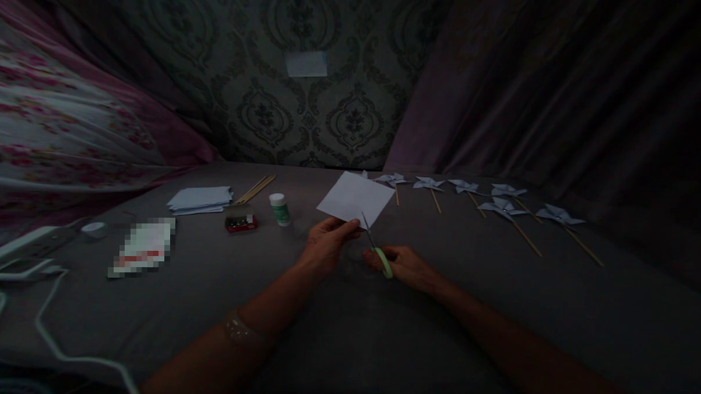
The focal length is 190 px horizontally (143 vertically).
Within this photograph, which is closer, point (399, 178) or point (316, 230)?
point (316, 230)

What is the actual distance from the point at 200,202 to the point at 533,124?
3.347ft

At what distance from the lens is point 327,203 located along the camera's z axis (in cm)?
31.5

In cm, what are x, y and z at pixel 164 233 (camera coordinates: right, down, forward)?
(-33.8, 8.8, 33.0)

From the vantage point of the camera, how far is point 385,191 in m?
0.33

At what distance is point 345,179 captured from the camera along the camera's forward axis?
33.1cm

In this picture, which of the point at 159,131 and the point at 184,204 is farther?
the point at 159,131

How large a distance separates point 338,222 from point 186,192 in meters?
0.48

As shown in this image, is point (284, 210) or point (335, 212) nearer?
point (335, 212)

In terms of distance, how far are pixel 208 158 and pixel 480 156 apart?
103.6 centimetres

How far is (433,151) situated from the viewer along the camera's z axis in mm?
689

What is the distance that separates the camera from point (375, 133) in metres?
0.76

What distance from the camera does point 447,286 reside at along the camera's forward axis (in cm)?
23.6

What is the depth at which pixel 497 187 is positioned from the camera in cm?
65.3

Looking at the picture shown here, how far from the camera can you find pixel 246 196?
0.52m

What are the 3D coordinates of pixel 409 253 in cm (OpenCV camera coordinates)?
(8.8, 11.2, 27.2)

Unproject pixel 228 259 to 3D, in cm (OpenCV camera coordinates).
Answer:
(-22.7, 15.4, 33.7)

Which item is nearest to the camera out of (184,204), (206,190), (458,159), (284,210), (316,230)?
(316,230)

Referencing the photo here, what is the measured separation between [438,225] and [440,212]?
82mm

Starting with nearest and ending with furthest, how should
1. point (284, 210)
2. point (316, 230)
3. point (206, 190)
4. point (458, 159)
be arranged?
point (316, 230) < point (284, 210) < point (206, 190) < point (458, 159)

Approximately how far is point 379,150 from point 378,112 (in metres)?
0.18

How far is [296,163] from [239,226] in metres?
0.58

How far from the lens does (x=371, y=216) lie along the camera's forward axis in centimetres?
30.6
